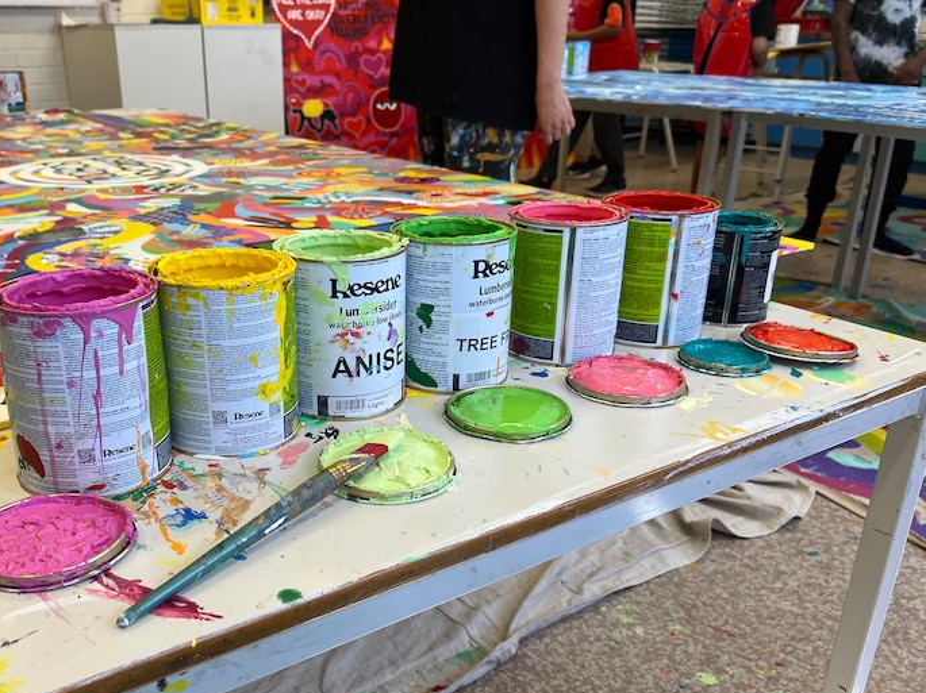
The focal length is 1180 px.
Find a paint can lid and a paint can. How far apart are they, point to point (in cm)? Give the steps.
Paint can lid: pixel (47, 542), depth ≈ 68.0 cm
Paint can: pixel (83, 378), depth ≈ 70.3 cm
Offset in the image plane ≈ 9.6 cm
Depth offset = 70.3 - 68.0 = 2.3 cm
Straight-line distance = √(offset in the image plane² + depth offset²) = √(9.6² + 2.3²) = 9.9 cm
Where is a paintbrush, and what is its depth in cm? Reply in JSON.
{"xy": [260, 526], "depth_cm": 68.4}
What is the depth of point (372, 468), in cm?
75.5
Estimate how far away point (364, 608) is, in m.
0.68
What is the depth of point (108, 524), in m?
0.69
